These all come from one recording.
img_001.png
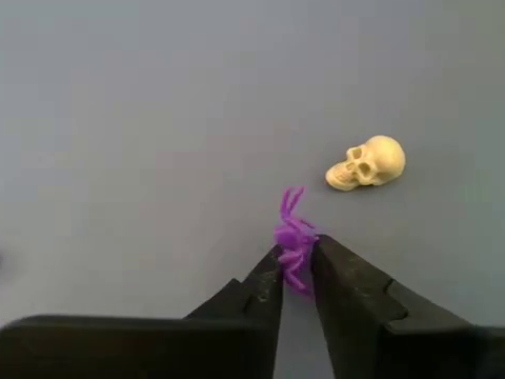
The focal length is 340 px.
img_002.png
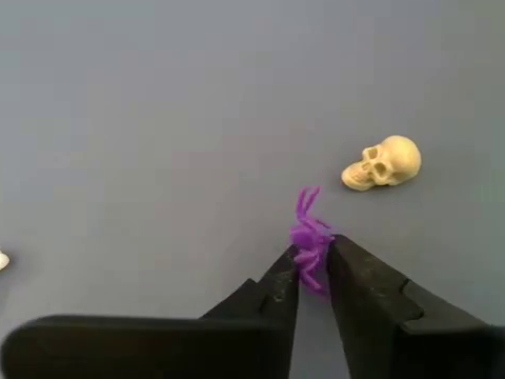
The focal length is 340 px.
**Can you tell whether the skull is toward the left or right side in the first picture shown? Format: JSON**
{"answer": "right"}

